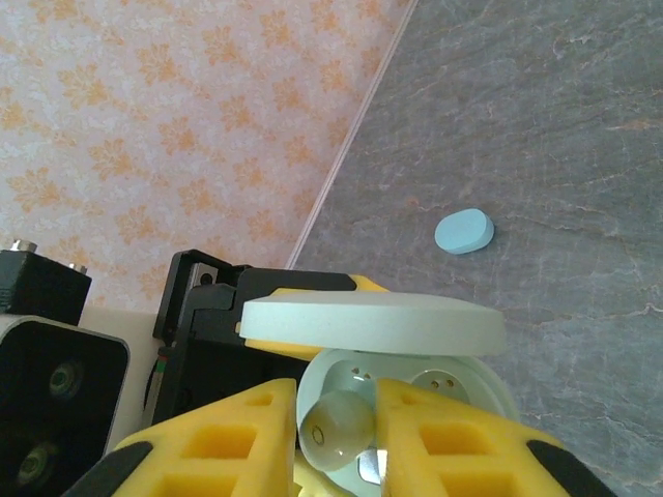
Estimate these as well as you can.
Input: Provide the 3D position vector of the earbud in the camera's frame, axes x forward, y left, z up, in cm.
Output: (8.7, 0.0, -4.0)
